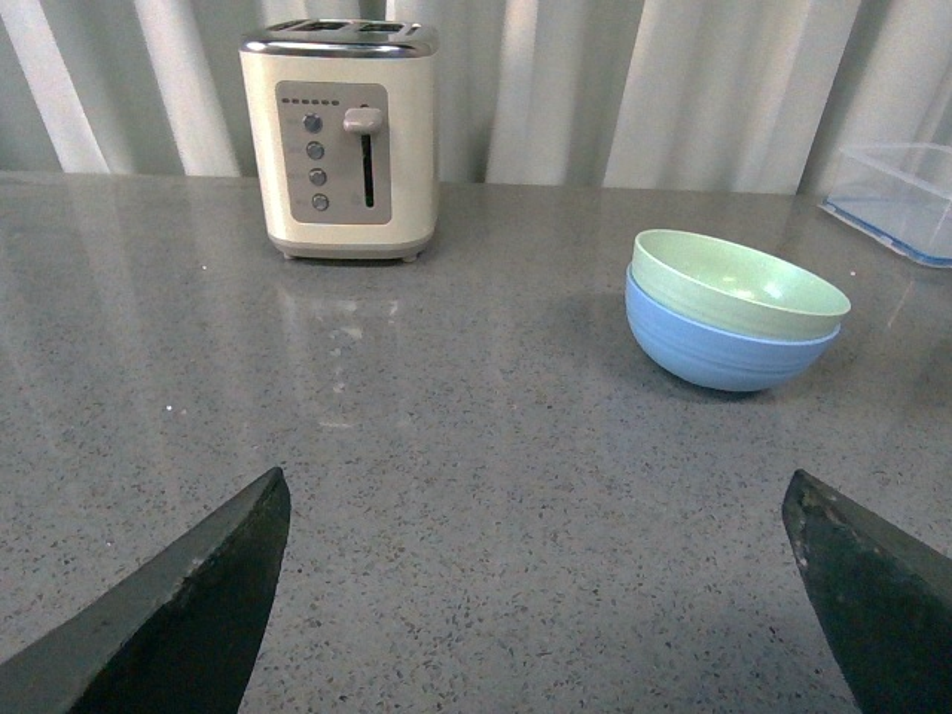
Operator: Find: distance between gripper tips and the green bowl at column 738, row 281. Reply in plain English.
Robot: I estimate 0.390 m.
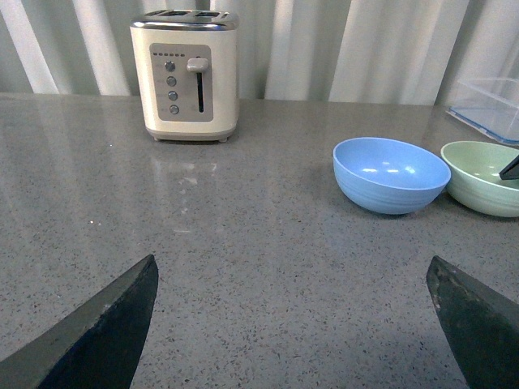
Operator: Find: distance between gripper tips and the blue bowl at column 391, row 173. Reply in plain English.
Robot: I estimate 0.385 m.
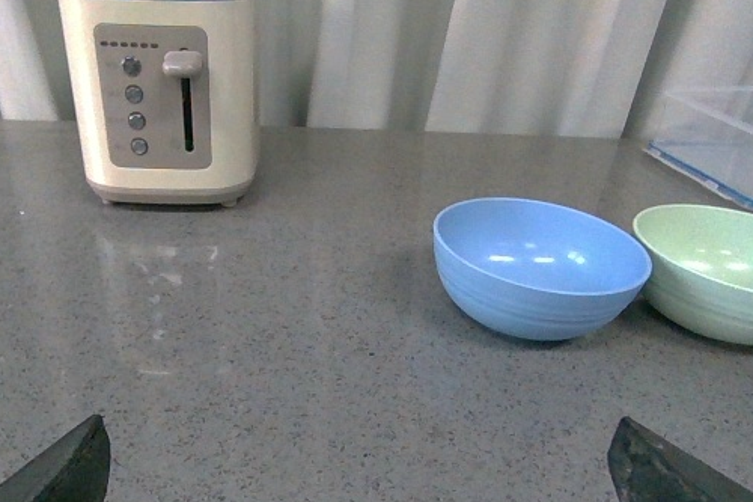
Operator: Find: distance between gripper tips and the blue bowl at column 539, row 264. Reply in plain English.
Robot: I estimate 0.384 m.
